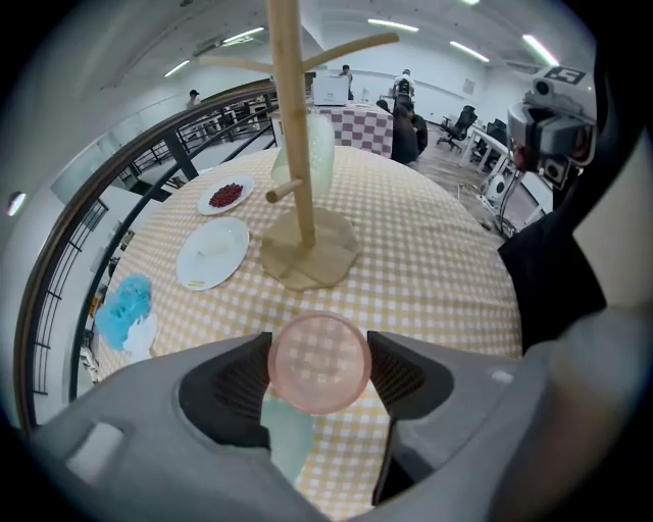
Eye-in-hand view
which farther point <355, 136> vs point <302, 397>	Point <355, 136>.
farther from camera (point <380, 169> vs point <347, 275>)	Point <380, 169>.
point <347, 275> to point <380, 169> straight line	0.34 meters.
measured depth of point <259, 141>	2.48 meters.
distance between point <355, 136> and point <259, 295>	1.45 meters.
Distance (point <433, 147>, point <259, 141>)	3.66 meters.
point <259, 295> camera depth	0.21 meters.
